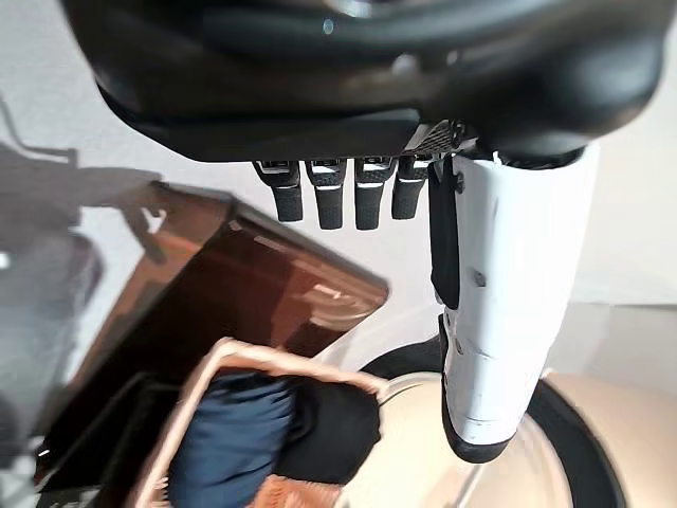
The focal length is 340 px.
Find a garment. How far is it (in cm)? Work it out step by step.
Pixel: (332, 438)
Opposite edges: (322, 483), (337, 383)
Apparent size = √((337 - 322)² + (483 - 383)²) = 101 px
True size ≈ 9.9 cm
Depth = focal length × true size / apparent size = 340 × 9.9 / 101 = 33.3 cm
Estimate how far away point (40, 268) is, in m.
0.448
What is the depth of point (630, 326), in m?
1.074
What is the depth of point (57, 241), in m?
0.459
